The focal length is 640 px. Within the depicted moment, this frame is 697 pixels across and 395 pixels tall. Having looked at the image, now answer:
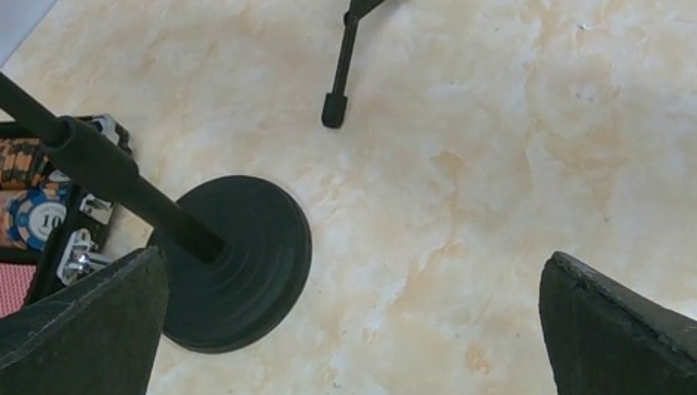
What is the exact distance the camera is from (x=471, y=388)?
311 millimetres

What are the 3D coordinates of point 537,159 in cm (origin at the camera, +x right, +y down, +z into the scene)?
(10.4, -2.1, 35.3)

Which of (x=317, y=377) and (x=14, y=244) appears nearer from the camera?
(x=317, y=377)

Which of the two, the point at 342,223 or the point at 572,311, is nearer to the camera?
the point at 572,311

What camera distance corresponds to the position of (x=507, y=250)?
1.103 ft

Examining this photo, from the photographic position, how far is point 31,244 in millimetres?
411

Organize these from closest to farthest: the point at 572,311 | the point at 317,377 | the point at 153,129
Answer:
the point at 572,311 < the point at 317,377 < the point at 153,129

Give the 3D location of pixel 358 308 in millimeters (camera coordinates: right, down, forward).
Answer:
(6, 60, 350)

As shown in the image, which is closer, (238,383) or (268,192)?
(238,383)

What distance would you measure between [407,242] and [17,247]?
10.20 inches

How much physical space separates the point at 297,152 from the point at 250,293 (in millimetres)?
100

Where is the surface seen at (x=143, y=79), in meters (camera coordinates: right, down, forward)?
(-0.160, -0.092, 0.497)

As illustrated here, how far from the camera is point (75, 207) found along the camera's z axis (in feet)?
1.32

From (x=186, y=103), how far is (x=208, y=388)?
0.691ft

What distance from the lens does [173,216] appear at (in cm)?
33.3

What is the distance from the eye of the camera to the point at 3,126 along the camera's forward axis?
1.536 feet

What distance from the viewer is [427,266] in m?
0.35

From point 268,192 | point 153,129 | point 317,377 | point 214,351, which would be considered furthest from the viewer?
point 153,129

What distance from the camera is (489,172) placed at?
1.180ft

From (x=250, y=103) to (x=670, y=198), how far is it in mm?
270

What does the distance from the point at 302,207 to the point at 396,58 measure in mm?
117

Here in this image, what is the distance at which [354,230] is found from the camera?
1.221 feet

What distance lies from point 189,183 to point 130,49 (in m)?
0.16
